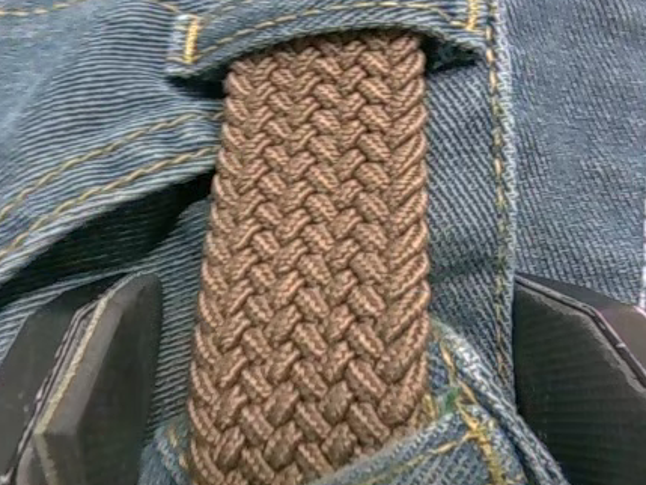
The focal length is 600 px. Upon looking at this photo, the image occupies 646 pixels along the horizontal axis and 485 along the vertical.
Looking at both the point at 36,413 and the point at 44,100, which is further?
the point at 44,100

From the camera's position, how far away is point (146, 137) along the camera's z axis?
91 mm

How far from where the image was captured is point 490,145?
9.6 centimetres

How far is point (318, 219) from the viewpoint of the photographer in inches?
3.25

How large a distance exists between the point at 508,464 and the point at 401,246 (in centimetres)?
3.1

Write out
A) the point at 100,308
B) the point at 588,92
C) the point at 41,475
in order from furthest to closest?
1. the point at 588,92
2. the point at 100,308
3. the point at 41,475

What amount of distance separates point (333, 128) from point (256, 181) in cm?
1.4

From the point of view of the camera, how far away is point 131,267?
0.10 meters

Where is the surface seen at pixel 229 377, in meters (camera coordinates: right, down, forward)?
(-0.012, 0.017, 0.075)

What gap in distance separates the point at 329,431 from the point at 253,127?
0.04m

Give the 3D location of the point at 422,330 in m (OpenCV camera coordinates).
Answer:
(0.013, 0.011, 0.077)

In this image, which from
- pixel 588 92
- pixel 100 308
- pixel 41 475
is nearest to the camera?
pixel 41 475

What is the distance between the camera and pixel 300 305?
0.08 meters

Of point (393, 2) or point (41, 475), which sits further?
point (393, 2)

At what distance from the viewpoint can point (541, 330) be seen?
3.48 inches

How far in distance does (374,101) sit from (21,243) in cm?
5.6

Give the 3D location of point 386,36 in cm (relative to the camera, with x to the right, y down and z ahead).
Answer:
(1.0, -3.2, 9.4)

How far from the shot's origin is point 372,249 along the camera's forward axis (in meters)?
0.08

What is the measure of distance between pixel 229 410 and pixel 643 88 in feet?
0.28

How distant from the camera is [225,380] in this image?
74mm

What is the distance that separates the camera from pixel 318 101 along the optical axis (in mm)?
89

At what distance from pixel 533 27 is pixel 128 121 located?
2.73 inches
